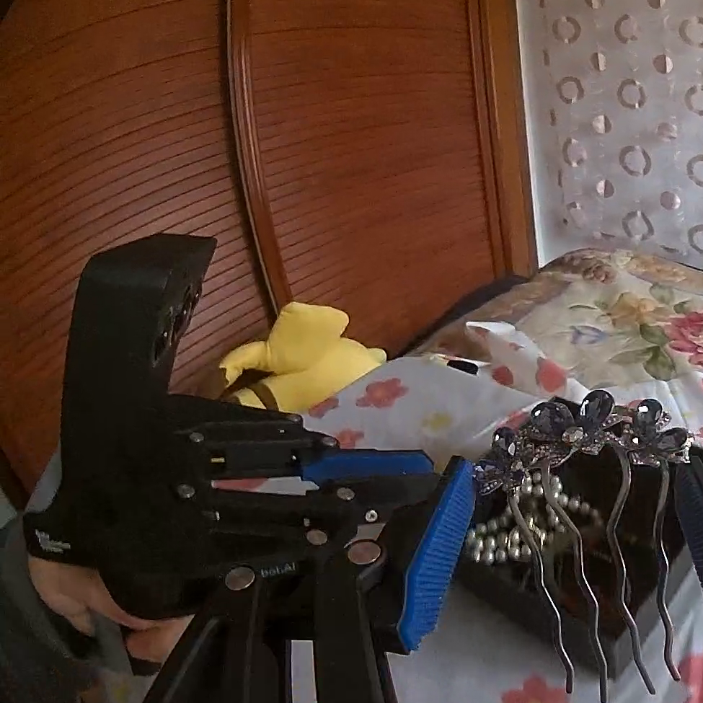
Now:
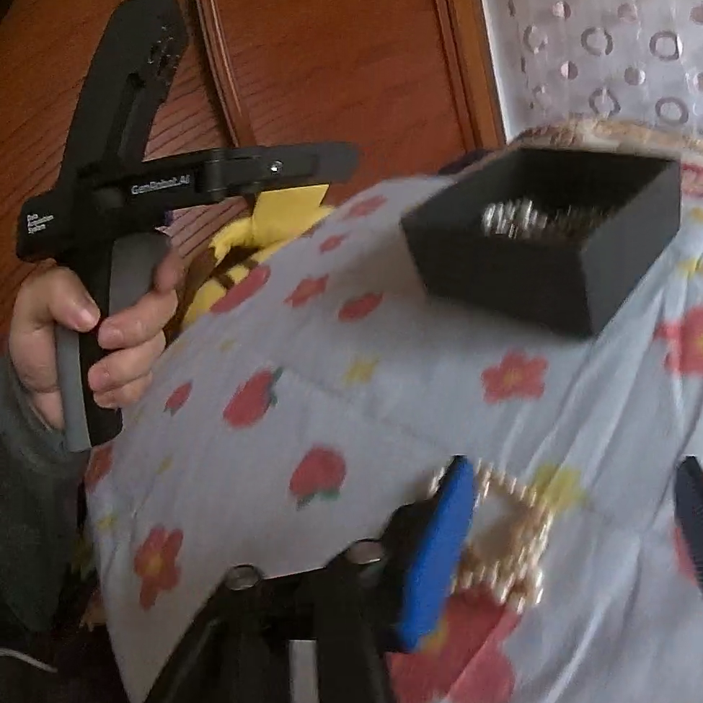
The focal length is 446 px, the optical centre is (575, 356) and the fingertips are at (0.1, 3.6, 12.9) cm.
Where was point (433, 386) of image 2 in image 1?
[453, 699]
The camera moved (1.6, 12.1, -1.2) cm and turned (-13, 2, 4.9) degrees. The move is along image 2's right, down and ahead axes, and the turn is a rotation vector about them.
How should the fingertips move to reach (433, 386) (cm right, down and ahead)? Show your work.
Same point in image 1: (453, 699)
Lens distortion: too large to triangulate
Depth by eye ≈ 21.4 cm
Right of the camera ≈ -7.1 cm
Down from the camera ≈ 1.5 cm
From the fingertips = (right, down, depth) - fingertips = (-7.1, 1.5, 21.4) - (0.1, 3.6, 12.9) = (-7.2, -2.1, 8.5) cm
Would the fingertips close on that exact spot? no
